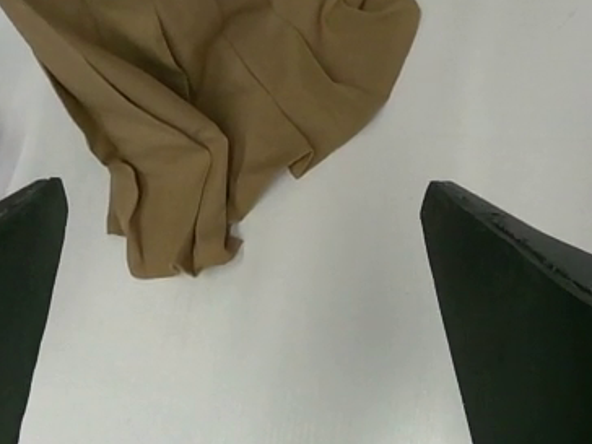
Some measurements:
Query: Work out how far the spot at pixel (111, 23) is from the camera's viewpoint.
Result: The spot at pixel (111, 23) sits about 47.0 cm away.
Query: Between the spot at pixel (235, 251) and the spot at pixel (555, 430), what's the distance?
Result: It comes to 51.2 cm.
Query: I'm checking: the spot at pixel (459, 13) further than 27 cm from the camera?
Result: Yes.
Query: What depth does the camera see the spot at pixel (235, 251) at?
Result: I'd estimate 59.2 cm.
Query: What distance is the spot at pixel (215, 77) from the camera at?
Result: Close to 58.1 cm.
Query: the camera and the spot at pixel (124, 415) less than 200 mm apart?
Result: No.
